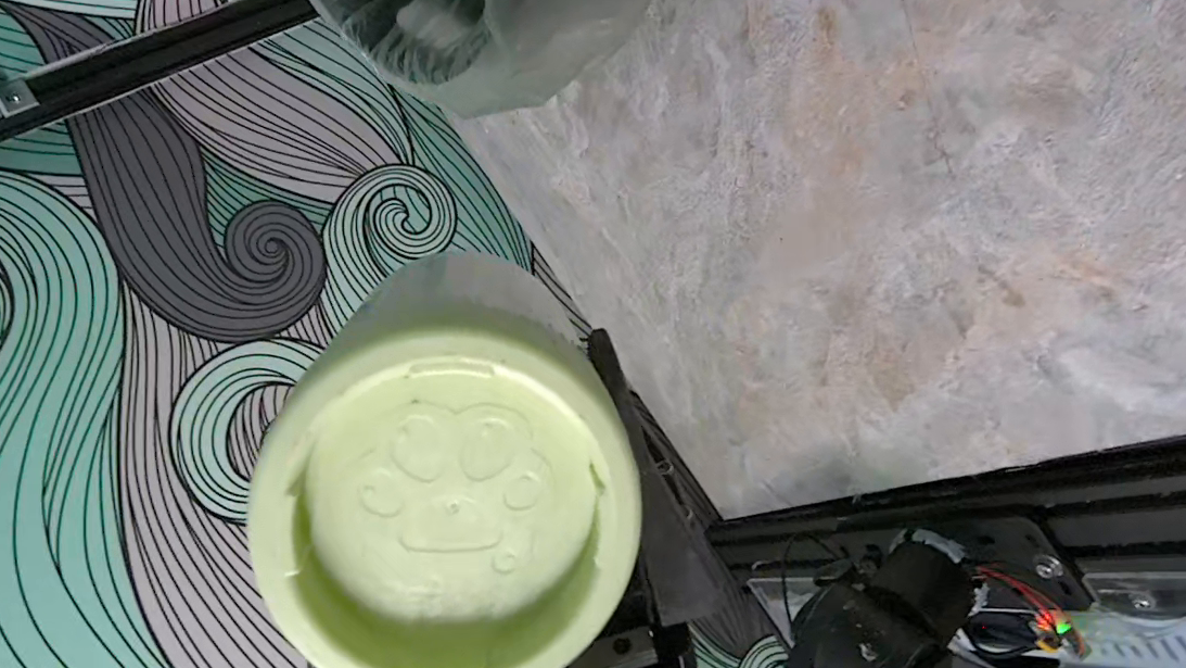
**Question:** What's the grasp width for the pale yellow-green lid?
**Answer:** About 0.078 m.

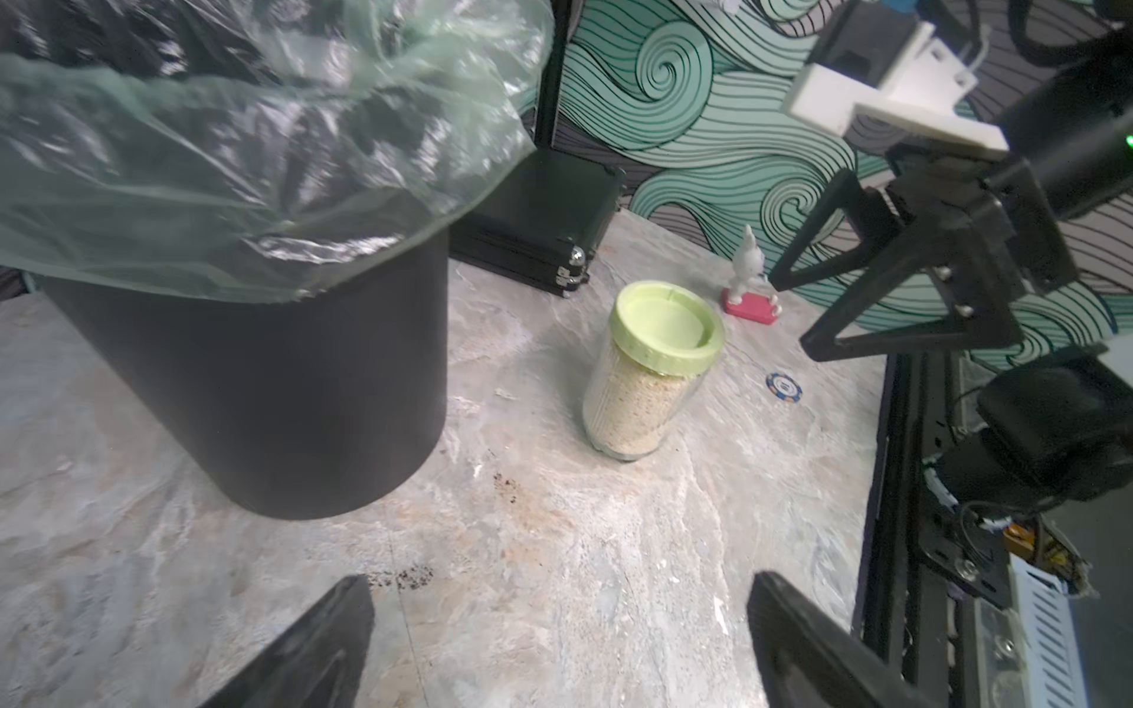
**Question:** What's the grasp width for the pale green screw lid?
**Answer:** About 0.076 m.

